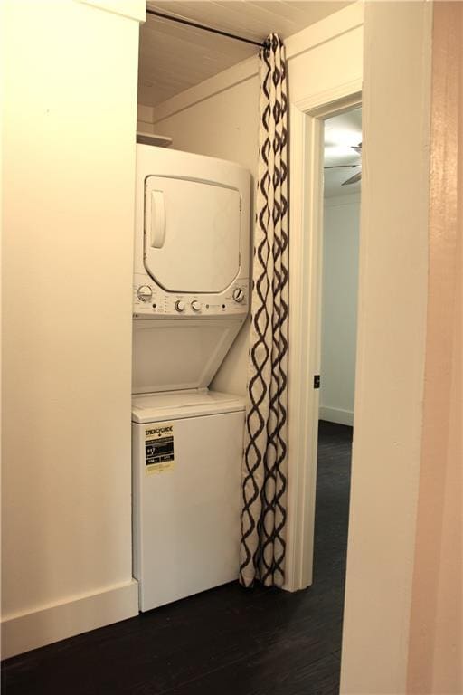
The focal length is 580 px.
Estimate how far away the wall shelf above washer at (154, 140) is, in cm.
287.1
